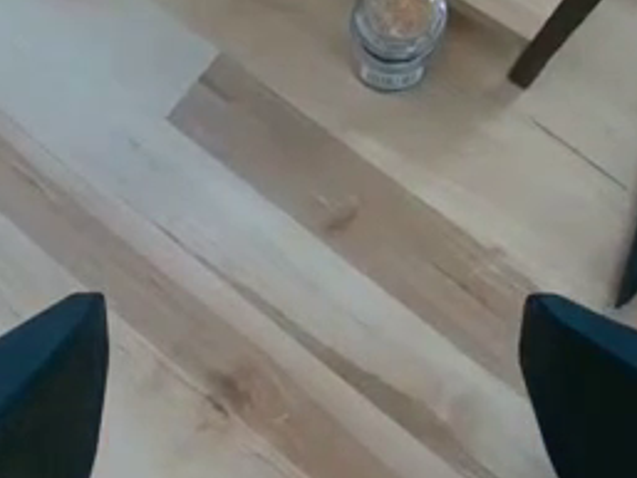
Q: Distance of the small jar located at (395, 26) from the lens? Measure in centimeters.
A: About 33.1cm.
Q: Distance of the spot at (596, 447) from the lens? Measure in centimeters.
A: About 9.2cm.
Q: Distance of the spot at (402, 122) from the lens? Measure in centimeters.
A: About 38.5cm.
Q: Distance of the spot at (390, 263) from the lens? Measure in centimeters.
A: About 37.7cm.
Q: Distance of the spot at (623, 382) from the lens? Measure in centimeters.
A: About 8.6cm.
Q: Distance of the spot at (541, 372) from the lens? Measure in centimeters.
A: About 10.5cm.
